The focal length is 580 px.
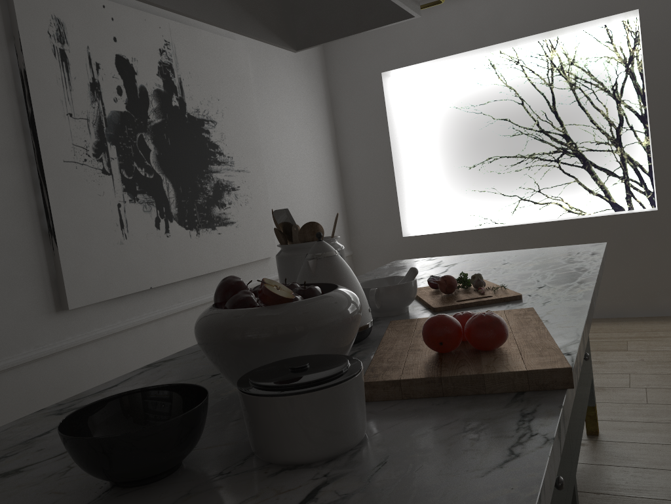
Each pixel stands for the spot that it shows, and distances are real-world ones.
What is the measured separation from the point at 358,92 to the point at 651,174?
2.19m

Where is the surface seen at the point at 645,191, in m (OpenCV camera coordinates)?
(2.18, -0.42, 4.09)

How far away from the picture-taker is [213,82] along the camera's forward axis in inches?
128

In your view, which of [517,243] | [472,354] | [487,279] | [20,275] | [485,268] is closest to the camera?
[472,354]

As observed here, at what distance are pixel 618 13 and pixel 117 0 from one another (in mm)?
2979

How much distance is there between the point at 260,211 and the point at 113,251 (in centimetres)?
117

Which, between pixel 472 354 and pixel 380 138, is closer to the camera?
pixel 472 354

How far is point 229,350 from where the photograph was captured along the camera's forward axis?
2.75ft

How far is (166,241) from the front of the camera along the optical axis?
2817 millimetres

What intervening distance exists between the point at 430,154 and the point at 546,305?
11.7 ft

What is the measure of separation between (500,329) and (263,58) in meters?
3.31

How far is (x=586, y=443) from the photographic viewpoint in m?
2.17

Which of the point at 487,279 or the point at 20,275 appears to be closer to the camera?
the point at 487,279

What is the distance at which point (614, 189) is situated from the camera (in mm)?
4177

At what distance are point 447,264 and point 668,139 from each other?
2.28 meters

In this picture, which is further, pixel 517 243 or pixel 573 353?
pixel 517 243

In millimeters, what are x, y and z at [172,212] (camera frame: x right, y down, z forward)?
(-806, -196, 2866)

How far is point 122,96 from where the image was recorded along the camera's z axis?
2650mm

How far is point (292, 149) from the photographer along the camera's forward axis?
4032mm

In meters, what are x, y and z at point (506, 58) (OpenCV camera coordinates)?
(1.29, -1.46, 4.38)

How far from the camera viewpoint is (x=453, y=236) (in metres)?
4.34

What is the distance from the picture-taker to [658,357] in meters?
2.99

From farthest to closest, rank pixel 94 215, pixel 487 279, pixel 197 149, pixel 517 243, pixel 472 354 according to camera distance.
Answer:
pixel 517 243 > pixel 197 149 > pixel 94 215 > pixel 487 279 > pixel 472 354
